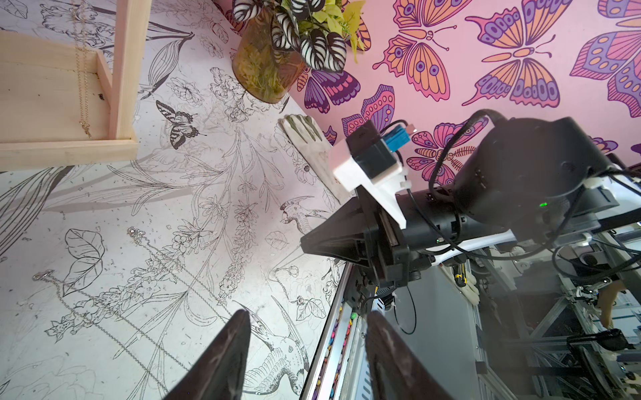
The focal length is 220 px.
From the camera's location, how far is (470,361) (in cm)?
63.1

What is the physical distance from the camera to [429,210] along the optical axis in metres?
0.220

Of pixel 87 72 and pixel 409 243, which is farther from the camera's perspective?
pixel 87 72

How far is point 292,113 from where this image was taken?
24.54 inches

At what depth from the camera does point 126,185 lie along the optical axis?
0.299m

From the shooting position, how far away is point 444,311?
658 mm

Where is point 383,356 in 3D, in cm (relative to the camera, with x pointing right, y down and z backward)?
(2.5, 5.1, -7.6)

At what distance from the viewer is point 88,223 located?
258 millimetres

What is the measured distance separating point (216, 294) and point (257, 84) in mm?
439

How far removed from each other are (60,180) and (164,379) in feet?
0.791

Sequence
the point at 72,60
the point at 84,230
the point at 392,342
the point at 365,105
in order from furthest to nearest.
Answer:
the point at 365,105
the point at 72,60
the point at 84,230
the point at 392,342

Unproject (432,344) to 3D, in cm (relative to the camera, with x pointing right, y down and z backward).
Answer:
(30.4, 34.5, -55.5)

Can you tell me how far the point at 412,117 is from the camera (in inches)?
23.67

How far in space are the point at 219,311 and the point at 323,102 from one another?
22.82 inches

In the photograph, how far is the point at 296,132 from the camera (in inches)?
22.80

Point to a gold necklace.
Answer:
[83,86]

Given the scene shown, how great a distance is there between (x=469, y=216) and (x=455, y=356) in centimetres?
60.5

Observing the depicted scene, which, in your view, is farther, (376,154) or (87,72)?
(87,72)
